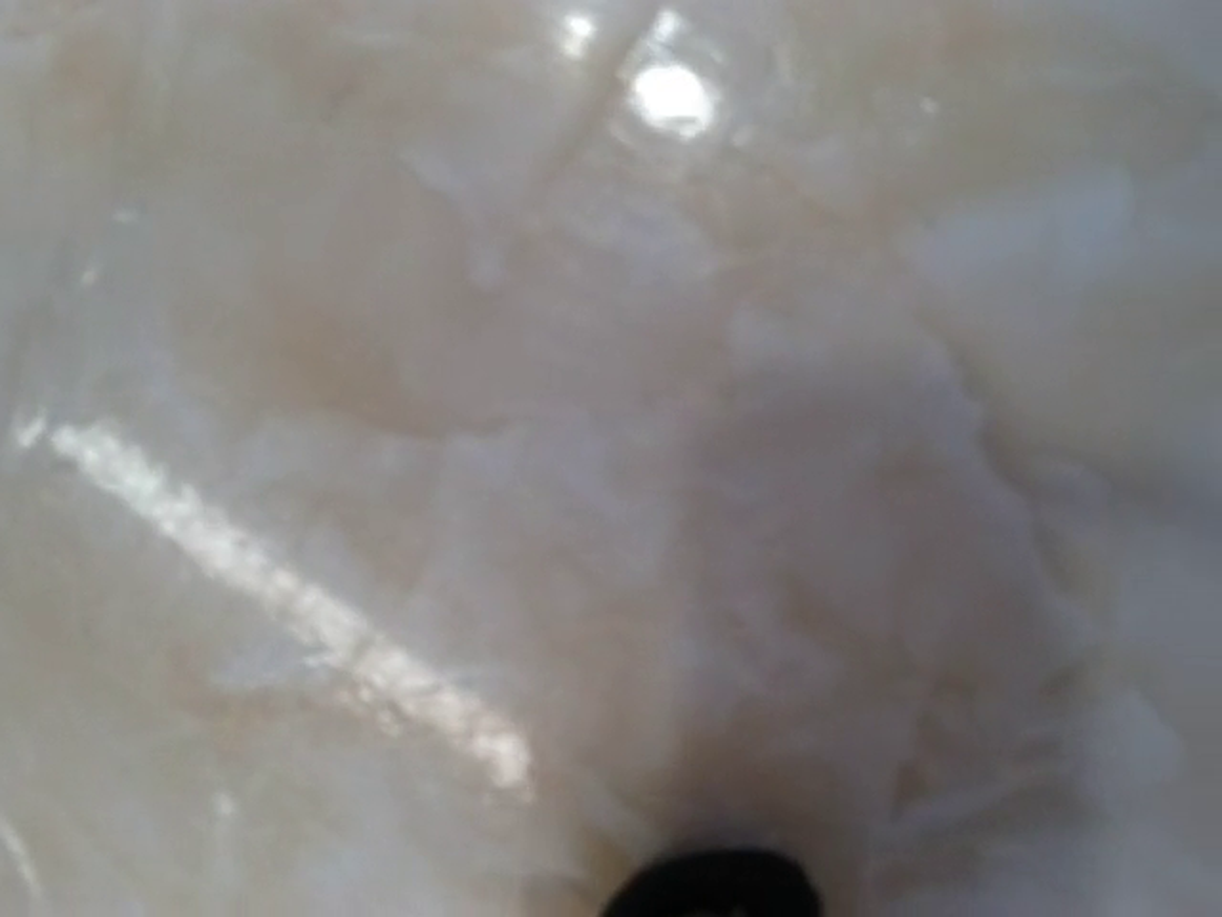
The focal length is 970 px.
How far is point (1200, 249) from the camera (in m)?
0.089
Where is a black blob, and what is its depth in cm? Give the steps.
Pixel: (711, 889)
Edges: (625, 882), (810, 882)
Span in the image = 810 − 625 = 185 px
Real span ≈ 2.1 cm
Distance from the camera = focal length × real span / span in the image = 970 × 2.1 / 185 = 11.0 cm
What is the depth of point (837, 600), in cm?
10.0
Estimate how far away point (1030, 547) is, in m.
0.096
